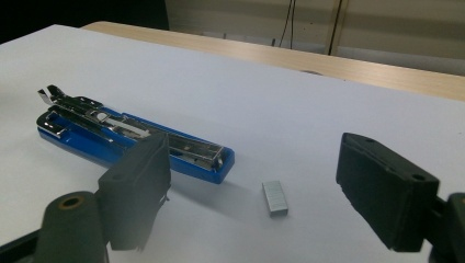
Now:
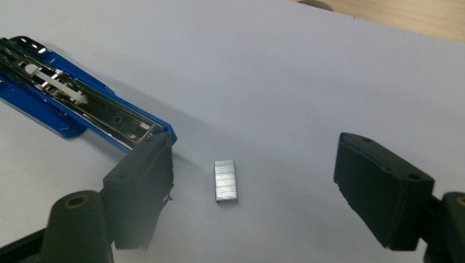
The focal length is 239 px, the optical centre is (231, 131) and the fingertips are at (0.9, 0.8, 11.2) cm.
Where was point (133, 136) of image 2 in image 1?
[204, 157]
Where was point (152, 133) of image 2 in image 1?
[221, 154]
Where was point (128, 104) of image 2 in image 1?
[192, 137]
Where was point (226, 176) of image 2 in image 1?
[275, 193]
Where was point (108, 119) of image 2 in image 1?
[178, 148]
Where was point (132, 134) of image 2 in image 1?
[203, 155]
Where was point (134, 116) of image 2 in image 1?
[202, 143]
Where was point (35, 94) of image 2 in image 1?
[99, 138]
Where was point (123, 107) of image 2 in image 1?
[190, 138]
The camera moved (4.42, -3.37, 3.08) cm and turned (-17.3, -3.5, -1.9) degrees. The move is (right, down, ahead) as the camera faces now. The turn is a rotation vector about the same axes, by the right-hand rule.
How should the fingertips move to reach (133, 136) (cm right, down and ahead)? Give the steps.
Match in image 1: (204, 157)
Lens distortion: small
With the camera's turn undone = (204, 157) rotated by (17.3, 3.5, 1.9) degrees = (219, 84)
Parallax in x = 219 − 133 = 86 px
Pixels from centre = 219 − 231 = -12 px
Depth = (focal length × move right − pixels from centre × move ahead) / parallax = (239 × 4.42 − (-12) × 3.08) / 86 = (1056.38 − (-36.96)) / 86 = 1093.34 / 86 = 12.7 cm
Right of the camera = (x − centre x) × depth / focal length = (133 − 231) × 12.7 / 239 = -5.2 cm
Down from the camera = (y − centre y) × depth / focal length = (136 − 131) × 12.7 / 239 = 0.3 cm
From the fingertips = (right, down, depth) − fingertips = (-5.2, 0.3, 12.7) − (0.9, 0.8, 11.2) = (-6.1, -0.5, 1.5) cm
Between the fingers? no
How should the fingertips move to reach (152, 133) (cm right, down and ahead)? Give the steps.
Match in image 1: (221, 154)
Lens distortion: small
With the camera's turn undone = (221, 154) rotated by (17.3, 3.5, 1.9) degrees = (236, 81)
Parallax in x = 236 − 152 = 84 px
Pixels from centre = 236 − 231 = 5 px
Depth = (focal length × move right − pixels from centre × move ahead) / parallax = (239 × 4.42 − 5 × 3.08) / 84 = (1056.38 − 15.4) / 84 = 1040.98 / 84 = 12.4 cm
Right of the camera = (x − centre x) × depth / focal length = (152 − 231) × 12.4 / 239 = -4.1 cm
Down from the camera = (y − centre y) × depth / focal length = (133 − 131) × 12.4 / 239 = 0.1 cm
From the fingertips = (right, down, depth) − fingertips = (-4.1, 0.1, 12.4) − (0.9, 0.8, 11.2) = (-5.0, -0.7, 1.2) cm
Between the fingers? maybe
